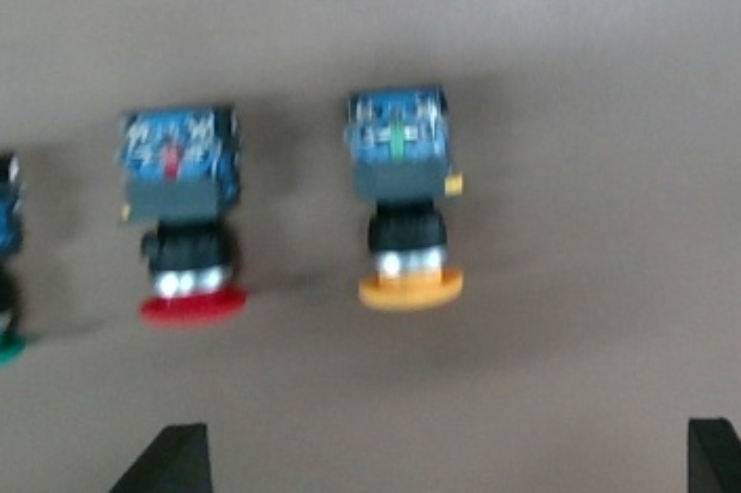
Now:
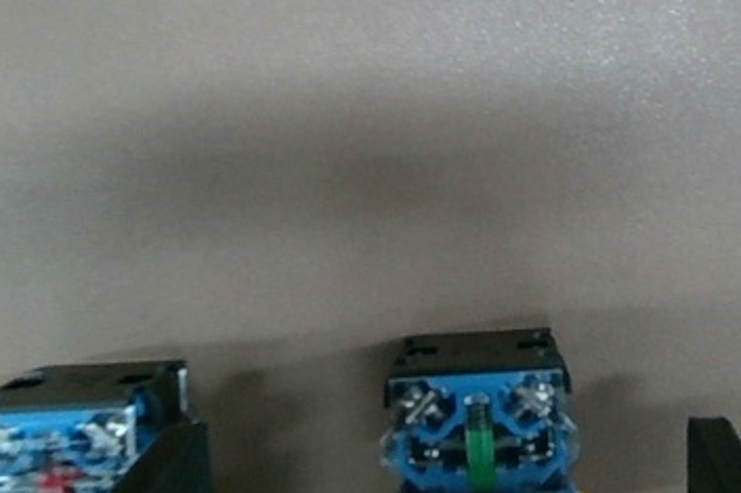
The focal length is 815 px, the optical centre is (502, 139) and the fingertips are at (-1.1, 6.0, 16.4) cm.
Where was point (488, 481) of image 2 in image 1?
[400, 155]
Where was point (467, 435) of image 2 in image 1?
[390, 133]
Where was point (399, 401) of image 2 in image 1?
[354, 109]
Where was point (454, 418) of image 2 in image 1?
[382, 119]
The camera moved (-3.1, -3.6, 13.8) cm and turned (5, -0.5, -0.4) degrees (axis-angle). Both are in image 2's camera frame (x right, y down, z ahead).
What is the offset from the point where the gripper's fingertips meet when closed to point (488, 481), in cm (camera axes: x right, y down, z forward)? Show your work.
Same point in image 1: (400, 155)
Lens distortion: small
Corrected for the turn = (400, 155) rotated by (-5, 0.5, 0.4) degrees = (406, 226)
Disparity in y = 226 - 481 = -255 px
Pixels from centre = 226 - 139 = 87 px
Depth = (focal length × move down - pixels from centre × move ahead) / disparity = (815 × (-3.6) - 87 × 13.8) / (-255) = (-2934 - 1200.6) / (-255) = -4134.6 / (-255) = 16.2 cm
Right of the camera = (x - centre x) × depth / focal length = (488 - 502) × 16.2 / 815 = -0.3 cm
Down from the camera = (y - centre y) × depth / focal length = (481 - 139) × 16.2 / 815 = 6.8 cm
Offset = (right, down, depth) - fingertips = (-0.3, 6.8, 16.2) - (-1.1, 6.0, 16.4) = (0.8, 0.8, -0.2) cm
Would the fingertips close on that exact spot? yes
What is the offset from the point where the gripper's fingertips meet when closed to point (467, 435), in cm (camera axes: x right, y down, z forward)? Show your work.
Same point in image 1: (390, 133)
Lens distortion: small
Corrected for the turn = (390, 133) rotated by (-5, 0.5, 0.4) degrees = (397, 203)
Disparity in y = 203 - 435 = -232 px
Pixels from centre = 203 - 139 = 64 px
Depth = (focal length × move down - pixels from centre × move ahead) / disparity = (815 × (-3.6) - 64 × 13.8) / (-232) = (-2934 - 883.2) / (-232) = -3817.2 / (-232) = 16.5 cm
Right of the camera = (x - centre x) × depth / focal length = (467 - 502) × 16.5 / 815 = -0.7 cm
Down from the camera = (y - centre y) × depth / focal length = (435 - 139) × 16.5 / 815 = 6.0 cm
Offset = (right, down, depth) - fingertips = (-0.7, 6.0, 16.5) - (-1.1, 6.0, 16.4) = (0.4, 0.0, 0.1) cm
Would the fingertips close on that exact spot? yes
